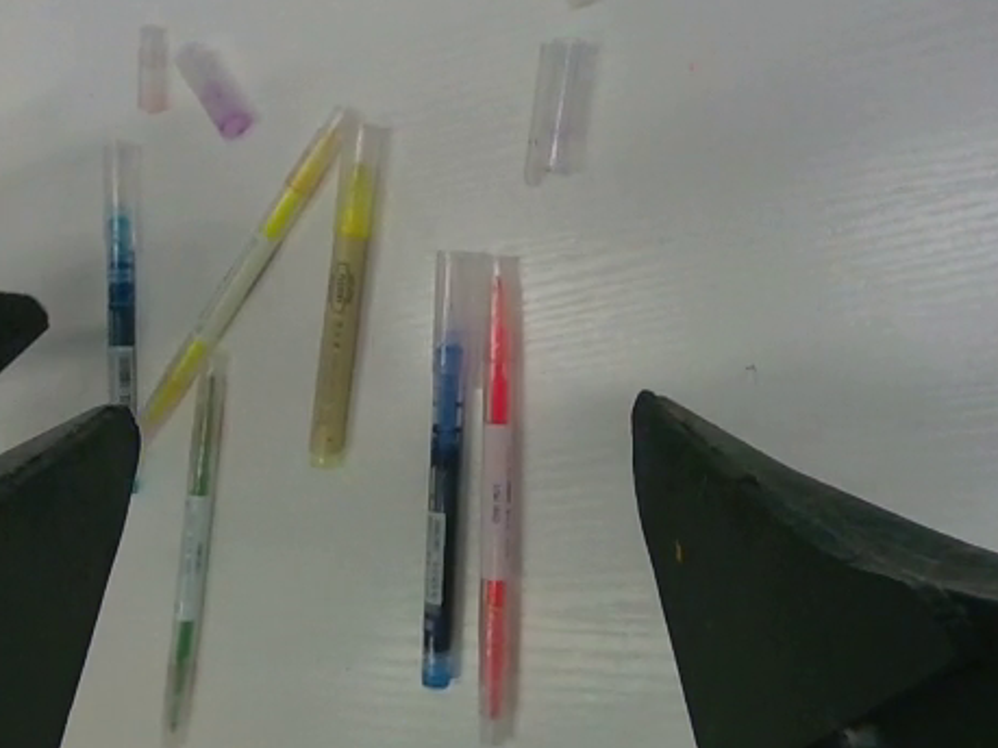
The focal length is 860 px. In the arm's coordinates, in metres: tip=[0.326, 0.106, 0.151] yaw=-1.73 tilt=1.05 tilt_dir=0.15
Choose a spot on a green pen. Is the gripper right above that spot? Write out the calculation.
Green pen: pixel (211, 399)
Spot straight below the gripper: (589, 407)
Gap right in the image ≈ -0.144 m
Gap up in the image ≈ 0.004 m
Image right, in the arm's axes = (cos(yaw), sin(yaw)) = (cos(-1.73), sin(-1.73)) = (-0.159, -0.987)
Image up, in the arm's axes = (-sin(yaw), cos(yaw)) = (0.987, -0.159)
Move = gap right × image right + gap up × image up = -0.144 × (-0.159, -0.987) + 0.004 × (0.987, -0.159) = (0.027, 0.141) m
New position = tip + move = (0.326, 0.106) + (0.027, 0.141) = (0.353, 0.247) m
Length of the move = √(0.027² + 0.141²) = 0.144 m
Lined up (within 0.02 m)? 0.144 ≥ 0.02, so no
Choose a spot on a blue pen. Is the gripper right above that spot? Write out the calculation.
Blue pen: pixel (462, 301)
Spot straight below the gripper: (589, 407)
Gap right in the image ≈ -0.040 m
Gap up in the image ≈ 0.034 m
Image right, in the arm's axes = (cos(yaw), sin(yaw)) = (cos(-1.73), sin(-1.73)) = (-0.159, -0.987)
Image up, in the arm's axes = (-sin(yaw), cos(yaw)) = (0.987, -0.159)
Move = gap right × image right + gap up × image up = -0.040 × (-0.159, -0.987) + 0.034 × (0.987, -0.159) = (0.040, 0.034) m
New position = tip + move = (0.326, 0.106) + (0.040, 0.034) = (0.366, 0.140) m
Length of the move = √(0.040² + 0.034²) = 0.052 m
Lined up (within 0.02 m)? 0.052 ≥ 0.02, so no
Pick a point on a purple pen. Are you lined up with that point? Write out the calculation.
Purple pen: pixel (201, 68)
Spot straight below the gripper: (589, 407)
Gap right in the image ≈ -0.146 m
Gap up in the image ≈ 0.131 m
Image right, in the arm's axes = (cos(yaw), sin(yaw)) = (cos(-1.73), sin(-1.73)) = (-0.159, -0.987)
Image up, in the arm's axes = (-sin(yaw), cos(yaw)) = (0.987, -0.159)
Move = gap right × image right + gap up × image up = -0.146 × (-0.159, -0.987) + 0.131 × (0.987, -0.159) = (0.153, 0.123) m
New position = tip + move = (0.326, 0.106) + (0.153, 0.123) = (0.479, 0.229) m
Length of the move = √(0.153² + 0.123²) = 0.196 m
Lined up (within 0.02 m)? 0.196 ≥ 0.02, so no
